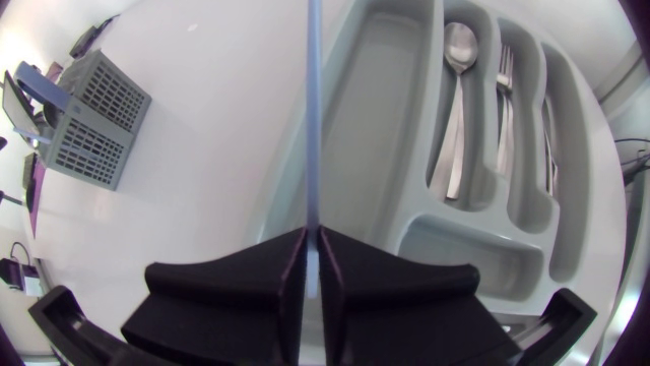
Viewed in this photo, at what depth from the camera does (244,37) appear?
0.839 ft

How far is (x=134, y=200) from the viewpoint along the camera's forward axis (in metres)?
0.212

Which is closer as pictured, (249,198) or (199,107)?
(249,198)

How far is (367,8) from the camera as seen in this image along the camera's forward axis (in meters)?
0.214

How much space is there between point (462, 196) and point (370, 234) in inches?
3.27

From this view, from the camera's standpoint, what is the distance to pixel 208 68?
0.249m

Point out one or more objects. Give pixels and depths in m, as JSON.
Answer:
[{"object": "spoon", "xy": [459, 61], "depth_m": 0.182}]

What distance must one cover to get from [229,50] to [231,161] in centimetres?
15.7

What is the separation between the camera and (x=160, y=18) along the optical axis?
13.66 inches

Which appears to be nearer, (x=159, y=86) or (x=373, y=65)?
(x=373, y=65)

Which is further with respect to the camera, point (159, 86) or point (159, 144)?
point (159, 86)

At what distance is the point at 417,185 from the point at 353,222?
0.202 feet

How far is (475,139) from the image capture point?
0.530 feet

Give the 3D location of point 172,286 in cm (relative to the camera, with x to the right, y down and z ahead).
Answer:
(-3.0, 2.4, 3.8)

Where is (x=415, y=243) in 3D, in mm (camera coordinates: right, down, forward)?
(71, 51, 147)

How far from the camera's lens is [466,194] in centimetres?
15.9

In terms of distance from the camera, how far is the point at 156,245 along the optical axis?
190 millimetres

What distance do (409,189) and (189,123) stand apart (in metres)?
0.228
